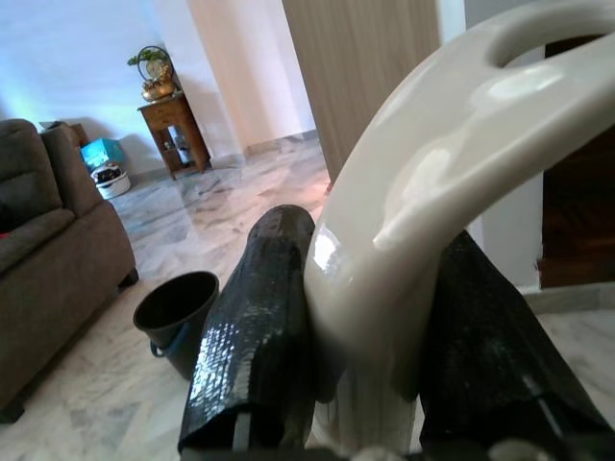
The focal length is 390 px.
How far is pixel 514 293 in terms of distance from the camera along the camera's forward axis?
8.5 centimetres

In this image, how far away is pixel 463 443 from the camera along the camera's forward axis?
7.4 cm

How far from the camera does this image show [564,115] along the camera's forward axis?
65 millimetres

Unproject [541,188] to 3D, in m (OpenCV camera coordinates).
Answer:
(0.526, -0.083, 0.866)

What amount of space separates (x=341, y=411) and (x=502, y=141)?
60mm

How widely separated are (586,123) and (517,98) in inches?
0.48

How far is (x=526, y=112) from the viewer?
6.9 cm

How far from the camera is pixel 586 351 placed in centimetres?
89.9

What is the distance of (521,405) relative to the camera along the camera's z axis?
79 millimetres

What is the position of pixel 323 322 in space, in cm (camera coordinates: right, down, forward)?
(0.3, 1.7, 6.7)

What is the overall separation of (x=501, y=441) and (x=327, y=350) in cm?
4.8

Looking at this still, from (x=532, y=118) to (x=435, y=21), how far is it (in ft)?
3.91

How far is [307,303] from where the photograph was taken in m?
0.07

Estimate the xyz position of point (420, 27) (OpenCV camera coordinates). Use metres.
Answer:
(0.319, -0.559, 1.088)

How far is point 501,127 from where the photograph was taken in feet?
0.24

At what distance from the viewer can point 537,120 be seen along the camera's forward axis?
67 mm
